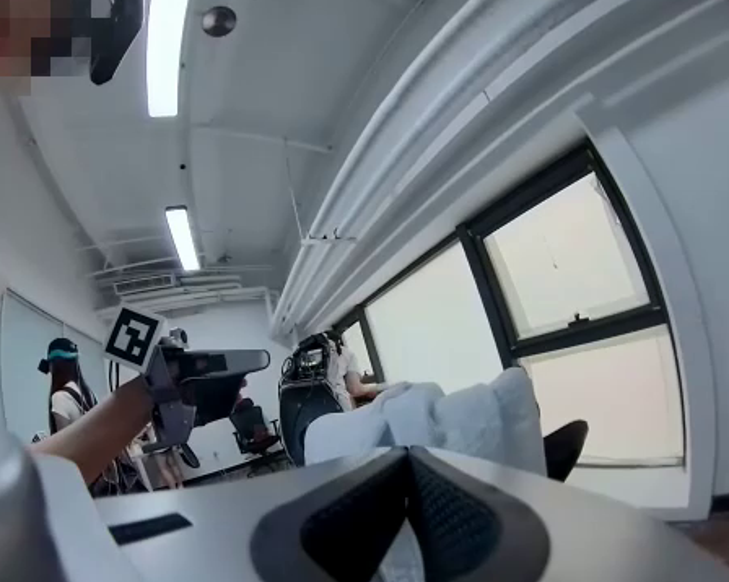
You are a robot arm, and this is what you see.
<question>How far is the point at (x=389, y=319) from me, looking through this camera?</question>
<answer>about 252.1 centimetres</answer>
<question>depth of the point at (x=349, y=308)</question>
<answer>about 296.8 centimetres</answer>
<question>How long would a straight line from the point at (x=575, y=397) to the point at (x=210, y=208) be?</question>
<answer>about 393.7 centimetres</answer>
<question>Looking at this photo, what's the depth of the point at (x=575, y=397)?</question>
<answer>about 96.3 centimetres</answer>
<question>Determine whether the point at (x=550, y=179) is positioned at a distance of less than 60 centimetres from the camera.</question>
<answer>no</answer>
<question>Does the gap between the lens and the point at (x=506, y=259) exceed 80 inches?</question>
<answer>no</answer>
